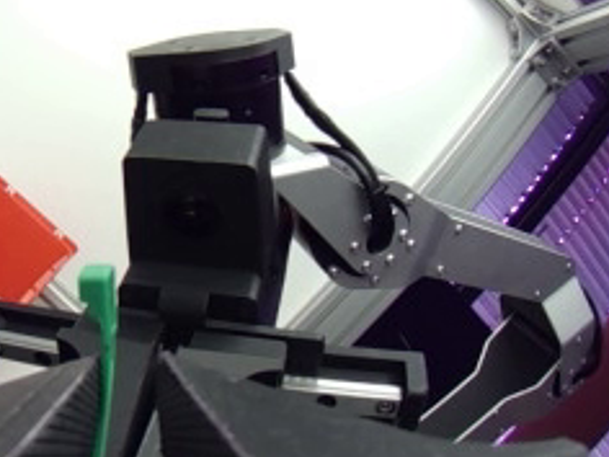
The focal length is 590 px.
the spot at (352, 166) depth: 10.7 inches
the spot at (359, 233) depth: 10.9 inches
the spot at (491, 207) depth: 104.7 inches
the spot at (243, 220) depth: 7.2 inches
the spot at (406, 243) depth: 11.7 inches
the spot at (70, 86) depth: 28.5 inches
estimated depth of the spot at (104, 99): 28.8 inches
